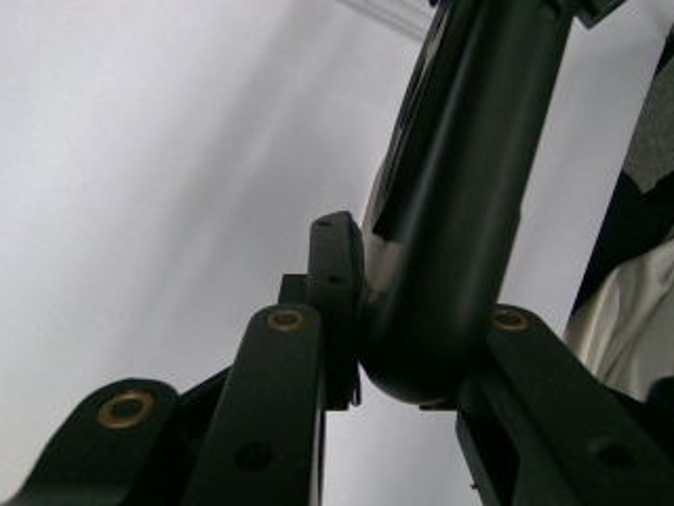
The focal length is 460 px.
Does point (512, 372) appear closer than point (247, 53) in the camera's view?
Yes

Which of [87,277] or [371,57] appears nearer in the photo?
[87,277]

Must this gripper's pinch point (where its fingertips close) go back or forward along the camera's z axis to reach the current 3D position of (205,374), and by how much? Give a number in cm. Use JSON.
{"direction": "forward", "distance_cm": 11.4}

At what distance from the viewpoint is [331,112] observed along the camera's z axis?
25.4cm

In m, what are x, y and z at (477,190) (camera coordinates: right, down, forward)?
(0.021, -0.009, 0.068)

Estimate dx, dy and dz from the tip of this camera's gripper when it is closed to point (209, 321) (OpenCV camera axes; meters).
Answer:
(-0.075, 0.032, 0.118)

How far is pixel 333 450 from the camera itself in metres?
0.227

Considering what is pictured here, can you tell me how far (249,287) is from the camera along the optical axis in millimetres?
234

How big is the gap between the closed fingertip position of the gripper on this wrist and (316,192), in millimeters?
141

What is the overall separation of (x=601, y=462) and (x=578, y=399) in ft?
0.037

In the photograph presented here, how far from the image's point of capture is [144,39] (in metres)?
0.246

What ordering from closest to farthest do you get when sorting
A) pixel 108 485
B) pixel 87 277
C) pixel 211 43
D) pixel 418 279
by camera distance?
pixel 108 485, pixel 418 279, pixel 87 277, pixel 211 43

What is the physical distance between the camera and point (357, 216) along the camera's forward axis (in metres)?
0.246

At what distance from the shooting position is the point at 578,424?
0.055 meters

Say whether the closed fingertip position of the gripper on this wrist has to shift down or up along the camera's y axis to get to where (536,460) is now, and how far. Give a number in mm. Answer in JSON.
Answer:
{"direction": "down", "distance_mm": 23}

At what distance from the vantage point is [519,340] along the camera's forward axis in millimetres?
74

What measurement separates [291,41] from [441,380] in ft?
0.775

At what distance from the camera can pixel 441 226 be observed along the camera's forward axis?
0.069 meters

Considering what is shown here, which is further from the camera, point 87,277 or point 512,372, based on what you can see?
point 87,277

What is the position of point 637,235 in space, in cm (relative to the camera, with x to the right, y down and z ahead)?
(23.2, -1.4, 34.8)

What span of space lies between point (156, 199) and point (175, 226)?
0.68 inches

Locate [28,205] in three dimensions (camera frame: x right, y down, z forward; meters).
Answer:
(-0.152, -0.023, 0.226)

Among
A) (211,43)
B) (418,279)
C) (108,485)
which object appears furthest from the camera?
(211,43)

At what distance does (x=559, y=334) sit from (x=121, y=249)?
23.7 centimetres

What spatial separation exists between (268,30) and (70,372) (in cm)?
20.5

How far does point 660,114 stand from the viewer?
95.0 cm

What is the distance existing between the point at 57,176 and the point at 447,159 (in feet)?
0.740
